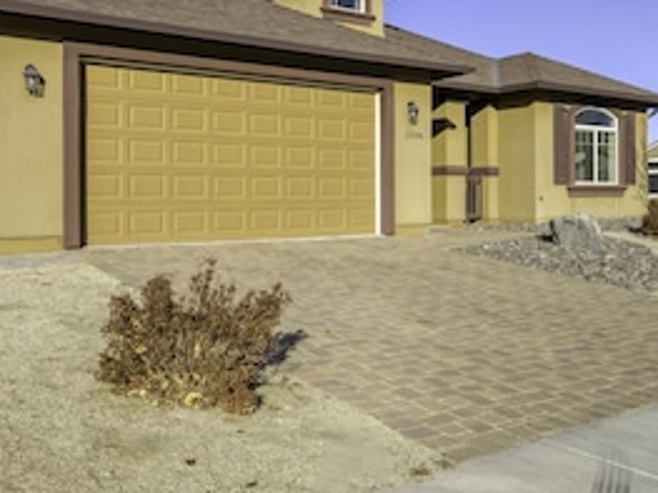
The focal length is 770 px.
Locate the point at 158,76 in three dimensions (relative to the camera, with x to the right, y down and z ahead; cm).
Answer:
(-252, -259, 1180)

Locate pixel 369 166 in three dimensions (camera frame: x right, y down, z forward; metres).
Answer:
(0.77, -1.49, 14.12)

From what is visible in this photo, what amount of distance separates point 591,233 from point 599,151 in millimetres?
8616

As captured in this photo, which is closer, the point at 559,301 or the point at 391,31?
the point at 559,301

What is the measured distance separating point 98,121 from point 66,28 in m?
1.34

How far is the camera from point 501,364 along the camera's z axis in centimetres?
612

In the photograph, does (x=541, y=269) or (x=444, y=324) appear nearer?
(x=444, y=324)

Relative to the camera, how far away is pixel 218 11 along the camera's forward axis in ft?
42.6

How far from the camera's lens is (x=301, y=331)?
709 centimetres

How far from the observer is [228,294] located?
18.0 feet

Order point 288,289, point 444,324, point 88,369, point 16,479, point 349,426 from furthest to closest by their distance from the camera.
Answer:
1. point 288,289
2. point 444,324
3. point 88,369
4. point 349,426
5. point 16,479

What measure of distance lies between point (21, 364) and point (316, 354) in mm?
2106

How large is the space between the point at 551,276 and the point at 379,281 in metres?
2.52

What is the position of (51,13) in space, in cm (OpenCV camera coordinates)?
(-362, -309, 1042)

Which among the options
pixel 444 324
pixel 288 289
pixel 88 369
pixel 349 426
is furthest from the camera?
pixel 288 289

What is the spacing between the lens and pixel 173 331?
5085mm

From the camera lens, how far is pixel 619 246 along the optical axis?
12.3 meters

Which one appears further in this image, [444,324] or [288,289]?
[288,289]

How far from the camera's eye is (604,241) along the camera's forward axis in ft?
40.3

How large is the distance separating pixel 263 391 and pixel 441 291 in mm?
4242

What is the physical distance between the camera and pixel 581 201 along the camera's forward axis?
62.4 feet

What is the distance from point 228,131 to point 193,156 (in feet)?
2.32

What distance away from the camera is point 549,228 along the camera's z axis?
1358cm
